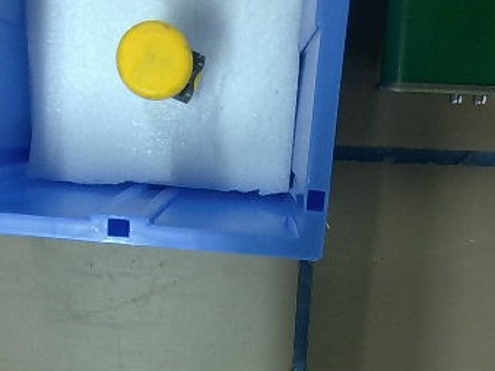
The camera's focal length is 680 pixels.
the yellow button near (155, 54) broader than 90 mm no
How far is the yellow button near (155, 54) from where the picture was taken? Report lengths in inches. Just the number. 13.3
